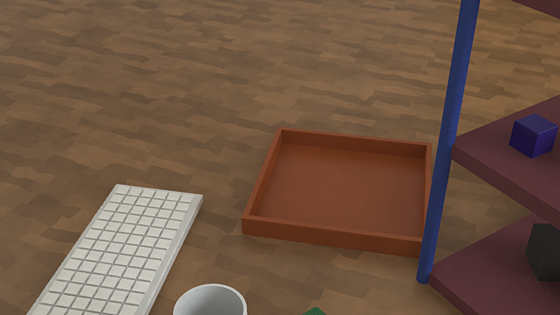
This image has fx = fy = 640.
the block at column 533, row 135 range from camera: 63.3 cm
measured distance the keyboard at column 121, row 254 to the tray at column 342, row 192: 32.1 cm
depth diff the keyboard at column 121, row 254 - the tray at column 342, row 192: -12.4 cm
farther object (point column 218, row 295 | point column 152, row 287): point column 152, row 287
